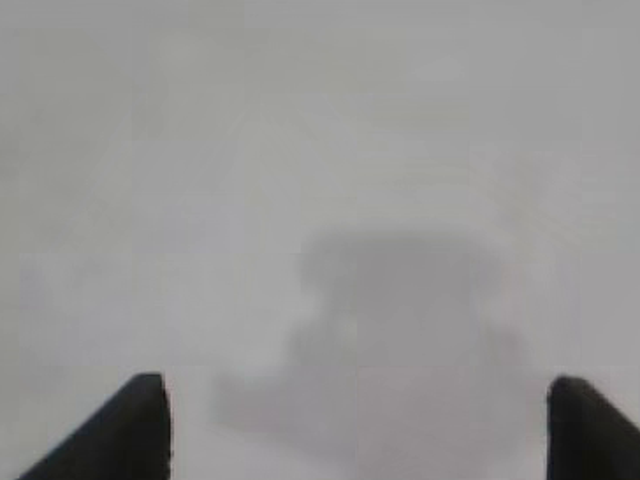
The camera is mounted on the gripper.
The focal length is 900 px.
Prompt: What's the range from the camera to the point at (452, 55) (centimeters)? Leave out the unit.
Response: 43.8

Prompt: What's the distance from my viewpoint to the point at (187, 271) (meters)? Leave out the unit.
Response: 0.434

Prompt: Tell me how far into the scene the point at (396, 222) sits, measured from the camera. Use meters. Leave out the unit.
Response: 0.431

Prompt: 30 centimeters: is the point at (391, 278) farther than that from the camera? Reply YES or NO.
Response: YES.

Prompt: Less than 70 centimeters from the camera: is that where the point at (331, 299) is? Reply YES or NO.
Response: YES.

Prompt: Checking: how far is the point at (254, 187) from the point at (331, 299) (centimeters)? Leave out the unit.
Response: 6.6

